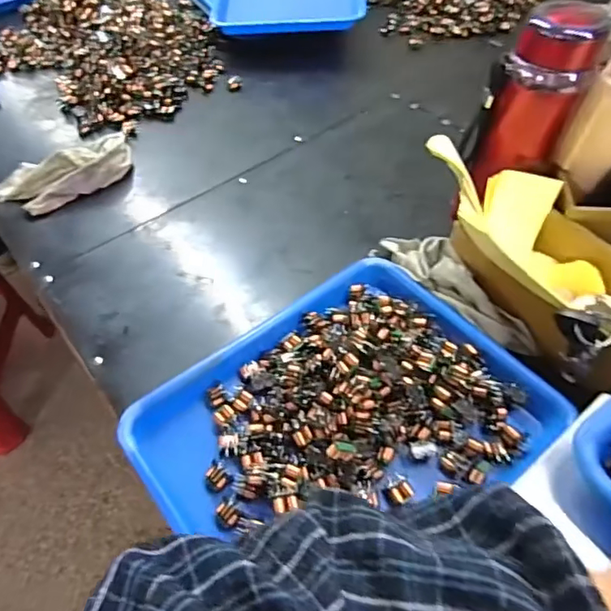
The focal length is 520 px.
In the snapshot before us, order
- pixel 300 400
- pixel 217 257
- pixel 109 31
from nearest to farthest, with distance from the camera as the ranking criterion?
pixel 300 400
pixel 217 257
pixel 109 31

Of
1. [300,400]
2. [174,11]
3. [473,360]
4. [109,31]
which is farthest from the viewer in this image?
[174,11]

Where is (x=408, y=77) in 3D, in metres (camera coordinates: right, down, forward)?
(0.164, -0.375, 0.865)

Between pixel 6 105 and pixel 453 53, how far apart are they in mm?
757

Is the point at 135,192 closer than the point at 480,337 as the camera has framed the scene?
No

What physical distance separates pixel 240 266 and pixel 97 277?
0.165 m

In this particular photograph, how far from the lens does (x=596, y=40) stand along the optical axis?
0.479 metres

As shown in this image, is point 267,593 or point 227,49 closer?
point 267,593

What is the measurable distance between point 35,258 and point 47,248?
0.019m

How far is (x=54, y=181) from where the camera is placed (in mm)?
622

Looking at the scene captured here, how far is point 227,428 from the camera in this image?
0.463 meters

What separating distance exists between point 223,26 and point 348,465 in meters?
0.738

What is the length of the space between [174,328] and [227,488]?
17.6 centimetres

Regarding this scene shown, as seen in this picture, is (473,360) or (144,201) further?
(144,201)

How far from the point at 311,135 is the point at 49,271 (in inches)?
16.53

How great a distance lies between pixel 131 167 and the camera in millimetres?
675

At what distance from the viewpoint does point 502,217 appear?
56.7 centimetres

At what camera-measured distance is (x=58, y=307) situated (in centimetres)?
54.6

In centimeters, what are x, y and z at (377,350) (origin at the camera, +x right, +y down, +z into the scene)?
(6.2, 4.0, 48.8)

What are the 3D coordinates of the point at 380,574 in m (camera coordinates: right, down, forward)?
(0.031, 0.119, 0.247)

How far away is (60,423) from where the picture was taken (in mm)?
1165

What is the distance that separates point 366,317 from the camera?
0.529m

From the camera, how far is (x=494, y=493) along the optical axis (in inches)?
11.39
